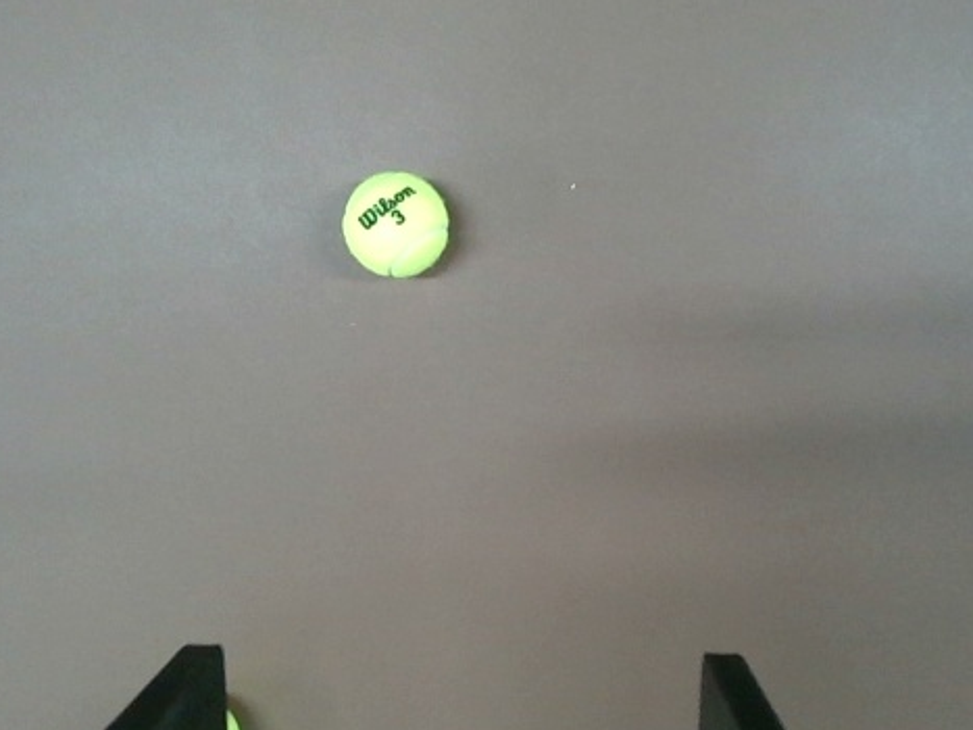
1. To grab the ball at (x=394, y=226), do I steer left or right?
left
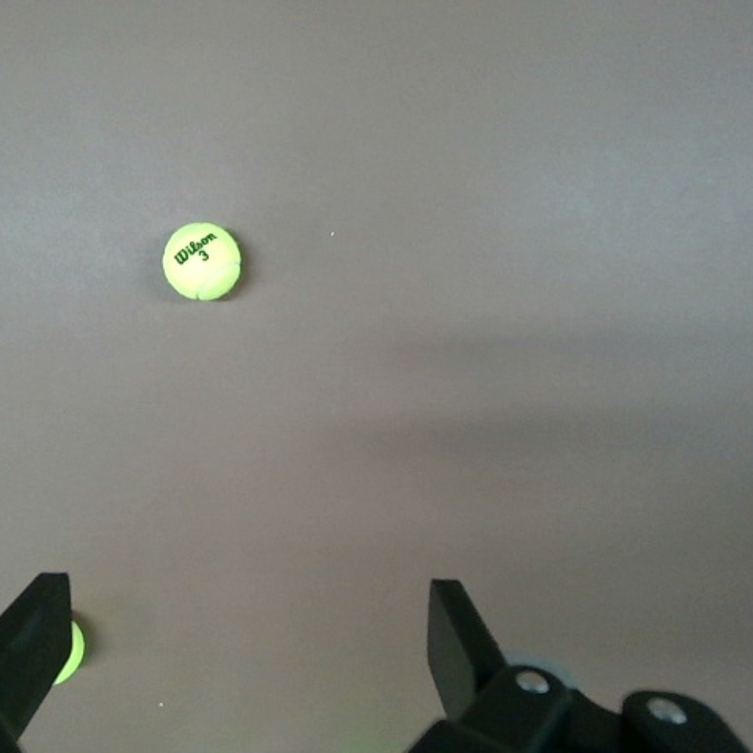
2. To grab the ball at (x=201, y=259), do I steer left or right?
left
